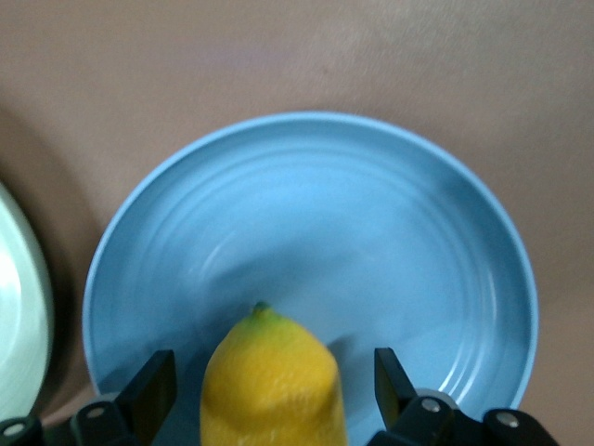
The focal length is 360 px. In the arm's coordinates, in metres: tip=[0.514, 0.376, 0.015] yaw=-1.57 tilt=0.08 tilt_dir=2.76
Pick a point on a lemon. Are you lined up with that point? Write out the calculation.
Lemon: at (271, 386)
Where the gripper would land: (275, 355)
Gap right in the image ≈ 0.002 m
Gap up in the image ≈ 0.010 m, ignoring height (the point only appears below the landing spot because of the viewpoint)
Image right, in the arm's axes = (cos(yaw), sin(yaw)) = (cos(-1.57), sin(-1.57)) = (0.001, -1.000)
Image up, in the arm's axes = (-sin(yaw), cos(yaw)) = (1.000, 0.001)
Move = gap right · image right + gap up · image up = 0.002 · (0.001, -1.000) + 0.010 · (1.000, 0.001) = (0.010, -0.002) m
New position = tip + move = (0.514, 0.376) + (0.010, -0.002) = (0.524, 0.374) m
Distance to move = √(0.010² + (-0.002)²) = 0.010 m
Lined up (within 0.02 m)? 0.010 < 0.02, so yes
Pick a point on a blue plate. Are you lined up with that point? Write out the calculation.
Blue plate: at (335, 217)
Where the gripper would land: (275, 355)
Gap right in the image ≈ 0.027 m
Gap up in the image ≈ 0.062 m
Image right, in the arm's axes = (cos(yaw), sin(yaw)) = (cos(-1.57), sin(-1.57)) = (0.001, -1.000)
Image up, in the arm's axes = (-sin(yaw), cos(yaw)) = (1.000, 0.001)
Move = gap right · image right + gap up · image up = 0.027 · (0.001, -1.000) + 0.062 · (1.000, 0.001) = (0.062, -0.027) m
New position = tip + move = (0.514, 0.376) + (0.062, -0.027) = (0.576, 0.349) m
Distance to move = √(0.062² + (-0.027)²) = 0.068 m
Lined up (within 0.02 m)? 0.068 ≥ 0.02, so no
